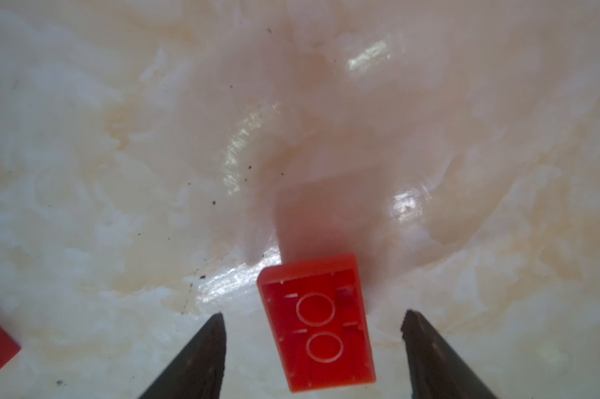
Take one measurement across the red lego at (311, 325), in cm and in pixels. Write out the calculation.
Real size ≈ 3.1 cm
Edges: (272, 332), (365, 317)
Size in pixels = sqrt((365 - 272)^2 + (332 - 317)^2) = 94 px
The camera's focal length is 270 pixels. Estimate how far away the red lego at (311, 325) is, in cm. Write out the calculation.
Depth = focal length * real size / size in pixels = 270 * 3.1 / 94 = 8.9 cm
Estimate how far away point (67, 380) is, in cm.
13.4
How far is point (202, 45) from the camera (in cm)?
8.6
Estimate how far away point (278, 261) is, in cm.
11.1
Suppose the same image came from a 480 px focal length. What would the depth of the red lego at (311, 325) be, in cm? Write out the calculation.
Depth = focal length * real size / size in pixels = 480 * 3.1 / 94 = 15.8 cm
